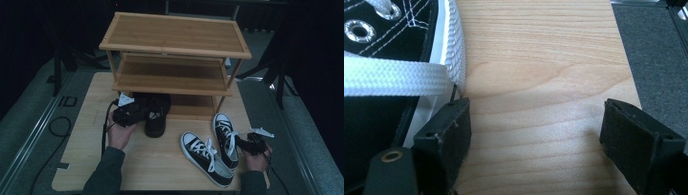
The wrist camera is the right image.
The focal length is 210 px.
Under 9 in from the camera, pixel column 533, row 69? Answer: Yes.
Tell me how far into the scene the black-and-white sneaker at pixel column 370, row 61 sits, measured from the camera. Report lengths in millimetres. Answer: 63 mm, roughly.
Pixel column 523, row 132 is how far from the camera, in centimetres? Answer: Approximately 11.0 cm.
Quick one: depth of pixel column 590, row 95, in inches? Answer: Estimated at 4.8 in.
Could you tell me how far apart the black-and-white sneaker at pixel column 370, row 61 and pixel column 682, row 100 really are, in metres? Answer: I'd say 0.998 m.
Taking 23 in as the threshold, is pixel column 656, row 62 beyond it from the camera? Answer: Yes.
